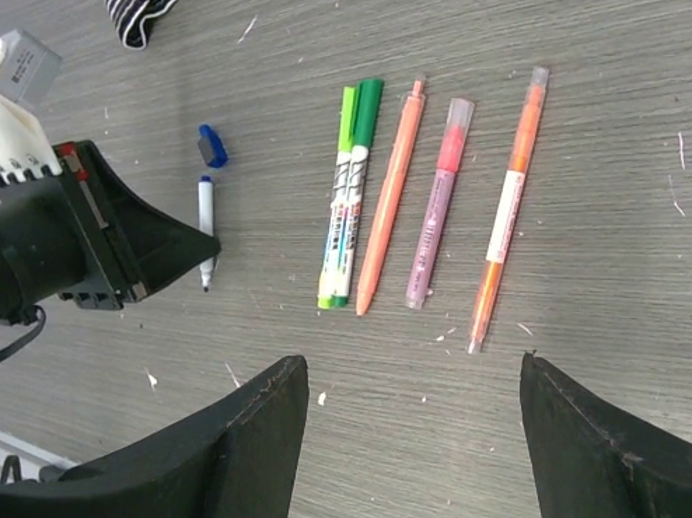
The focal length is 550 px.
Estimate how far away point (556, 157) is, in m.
0.282
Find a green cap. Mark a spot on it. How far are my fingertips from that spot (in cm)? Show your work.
Where the fingertips would meet: at (408, 365), depth ≈ 14.9 cm
Green cap: at (373, 86), depth ≈ 33.0 cm
Ahead = object depth - fingertip depth = 33.0 - 14.9 = 18.1 cm
Right of the fingertips ≈ -2.4 cm
Down from the fingertips ≈ -14.6 cm
Straight-line distance = √(ahead² + right² + down²) = √(18.1² + (-2.4)² + (-14.6)²) = 23.4 cm
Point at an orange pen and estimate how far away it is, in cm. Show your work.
Pixel: (513, 188)
Edges: (472, 354), (542, 68)
Span in pixels = √((542 - 472)² + (354 - 68)²) = 294 px
True span ≈ 15.4 cm
Depth = focal length × true span / span in pixels = 550 × 15.4 / 294 = 28.8 cm
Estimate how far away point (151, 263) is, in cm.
35.9
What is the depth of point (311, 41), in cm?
36.5
